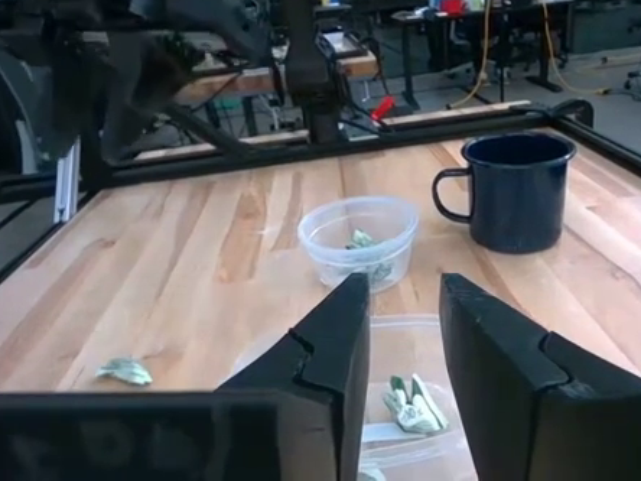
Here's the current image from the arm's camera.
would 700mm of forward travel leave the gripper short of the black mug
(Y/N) N
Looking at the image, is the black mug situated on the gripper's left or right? Right
